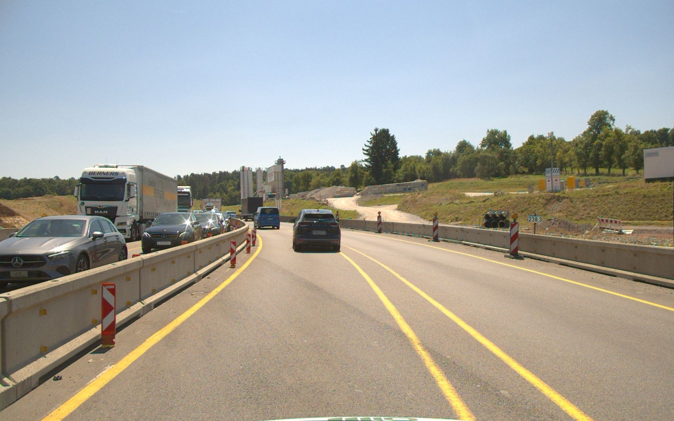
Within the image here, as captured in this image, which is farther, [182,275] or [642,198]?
[642,198]

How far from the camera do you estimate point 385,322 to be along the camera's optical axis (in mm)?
8014

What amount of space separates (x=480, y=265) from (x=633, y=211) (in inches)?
1664

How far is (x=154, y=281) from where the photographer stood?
30.3ft

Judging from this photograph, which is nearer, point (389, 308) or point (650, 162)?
point (389, 308)

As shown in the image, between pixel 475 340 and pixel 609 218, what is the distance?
43324 millimetres

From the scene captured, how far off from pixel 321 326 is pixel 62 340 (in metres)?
3.18

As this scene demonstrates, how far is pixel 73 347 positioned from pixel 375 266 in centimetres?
1059

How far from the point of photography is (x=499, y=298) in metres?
10.2

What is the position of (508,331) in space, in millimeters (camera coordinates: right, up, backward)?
(2157, -1541, -7371)

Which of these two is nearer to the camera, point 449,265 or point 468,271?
point 468,271

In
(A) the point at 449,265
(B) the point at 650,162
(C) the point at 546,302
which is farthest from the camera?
(B) the point at 650,162

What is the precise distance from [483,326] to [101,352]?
482 centimetres

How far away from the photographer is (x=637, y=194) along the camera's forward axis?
53657 millimetres

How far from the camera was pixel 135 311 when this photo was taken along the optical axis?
7.96 metres

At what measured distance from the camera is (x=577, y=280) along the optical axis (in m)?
12.8

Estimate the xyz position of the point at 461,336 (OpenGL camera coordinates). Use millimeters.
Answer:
(1459, -1524, -6968)

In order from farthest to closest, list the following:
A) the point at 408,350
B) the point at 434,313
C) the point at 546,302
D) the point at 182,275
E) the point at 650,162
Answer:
the point at 650,162
the point at 182,275
the point at 546,302
the point at 434,313
the point at 408,350

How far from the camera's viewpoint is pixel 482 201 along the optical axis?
73364 millimetres

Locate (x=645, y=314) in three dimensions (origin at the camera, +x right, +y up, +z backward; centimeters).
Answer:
(464, -157, -867)

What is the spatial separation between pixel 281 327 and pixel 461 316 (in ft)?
9.01

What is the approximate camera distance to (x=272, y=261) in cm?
1746

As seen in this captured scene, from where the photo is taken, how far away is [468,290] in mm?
11207
